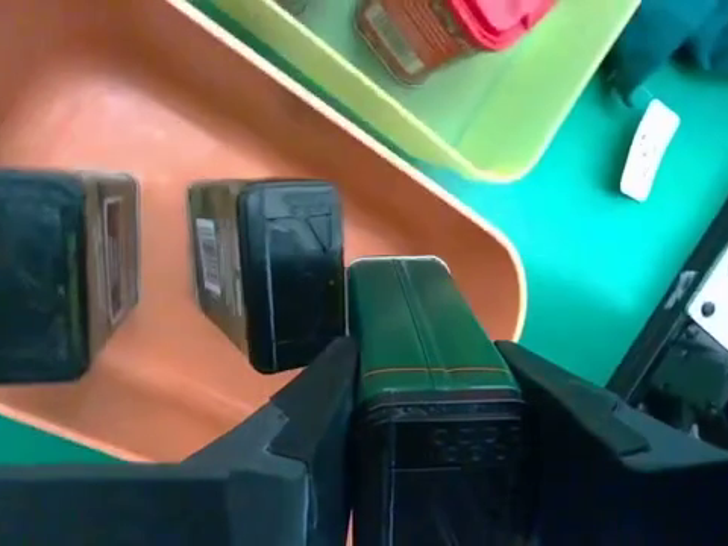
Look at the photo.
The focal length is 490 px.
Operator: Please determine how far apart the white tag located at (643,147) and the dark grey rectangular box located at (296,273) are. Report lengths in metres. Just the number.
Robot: 0.232
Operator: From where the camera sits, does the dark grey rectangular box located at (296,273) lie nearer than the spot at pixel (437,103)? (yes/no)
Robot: yes
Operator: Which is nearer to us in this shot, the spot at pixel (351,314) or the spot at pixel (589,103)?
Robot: spot at pixel (351,314)
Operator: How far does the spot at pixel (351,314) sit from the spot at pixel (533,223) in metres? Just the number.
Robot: 0.182
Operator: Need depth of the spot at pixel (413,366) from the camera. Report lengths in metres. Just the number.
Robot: 0.083
